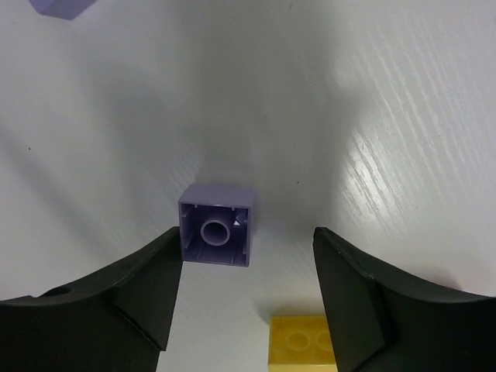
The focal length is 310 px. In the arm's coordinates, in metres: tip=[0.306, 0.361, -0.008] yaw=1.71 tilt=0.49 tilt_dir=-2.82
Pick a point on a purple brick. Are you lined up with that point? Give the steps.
Purple brick: pixel (215, 235)
Where the gripper would land: (247, 234)
Error right in the image: about -0.013 m
Error up in the image: about 0.005 m
Image right, in the arm's axes = (cos(yaw), sin(yaw)) = (cos(1.71), sin(1.71)) = (-0.139, 0.990)
Image up, in the arm's axes = (-sin(yaw), cos(yaw)) = (-0.990, -0.139)
Move = error right * image right + error up * image up = -0.013 * (-0.139, 0.990) + 0.005 * (-0.990, -0.139) = (-0.003, -0.014) m
Goal = tip + move = (0.306, 0.361) + (-0.003, -0.014) = (0.303, 0.347) m
Length of the move = sqrt((-0.003)^2 + (-0.014)^2) = 0.014 m
Lined up (within 0.02 m)? 0.014 < 0.02, so yes
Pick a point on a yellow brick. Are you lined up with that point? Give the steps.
Yellow brick: pixel (302, 341)
Where the gripper would land: (247, 234)
Error right in the image: about 0.029 m
Error up in the image: about -0.060 m
Image right, in the arm's axes = (cos(yaw), sin(yaw)) = (cos(1.71), sin(1.71)) = (-0.139, 0.990)
Image up, in the arm's axes = (-sin(yaw), cos(yaw)) = (-0.990, -0.139)
Move = error right * image right + error up * image up = 0.029 * (-0.139, 0.990) + (-0.060) * (-0.990, -0.139) = (0.055, 0.037) m
Goal = tip + move = (0.306, 0.361) + (0.055, 0.037) = (0.361, 0.398) m
Length of the move = sqrt(0.055^2 + 0.037^2) = 0.066 m
Lined up (within 0.02 m)? 0.066 >= 0.02, so no
